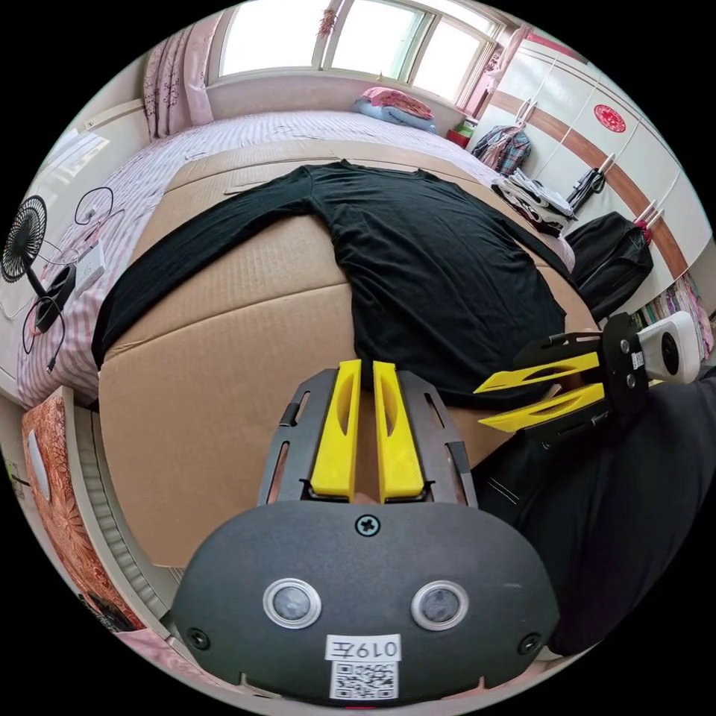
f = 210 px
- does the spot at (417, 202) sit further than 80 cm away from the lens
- No
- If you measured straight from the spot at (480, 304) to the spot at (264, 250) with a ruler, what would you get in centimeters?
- 39.0 cm
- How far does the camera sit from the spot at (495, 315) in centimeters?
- 34.3 cm
